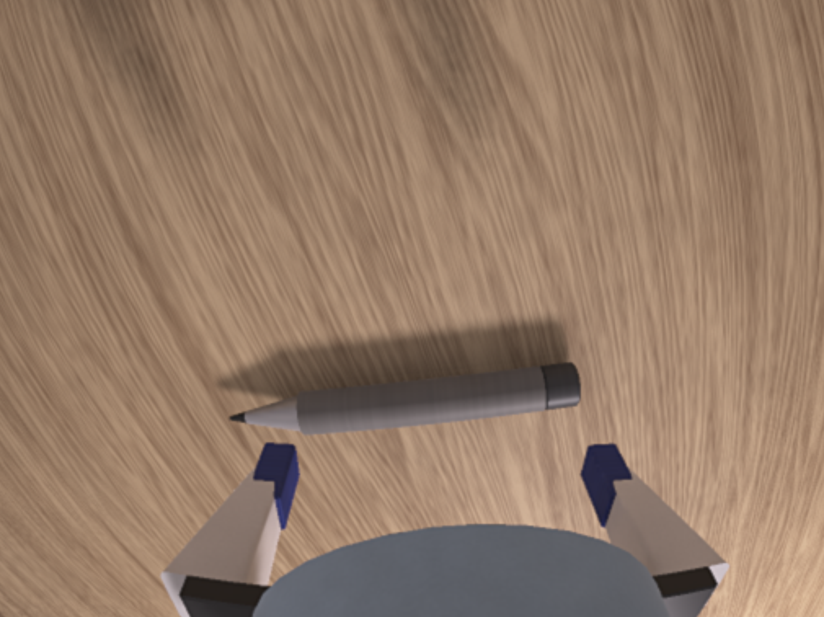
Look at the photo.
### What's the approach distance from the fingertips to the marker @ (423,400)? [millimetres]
49 millimetres.

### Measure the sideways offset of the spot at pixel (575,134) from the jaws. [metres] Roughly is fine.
Right 0.05 metres.

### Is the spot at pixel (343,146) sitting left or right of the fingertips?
Left.

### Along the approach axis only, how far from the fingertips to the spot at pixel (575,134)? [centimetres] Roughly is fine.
6 centimetres.

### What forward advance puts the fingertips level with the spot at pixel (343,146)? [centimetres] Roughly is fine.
6 centimetres.

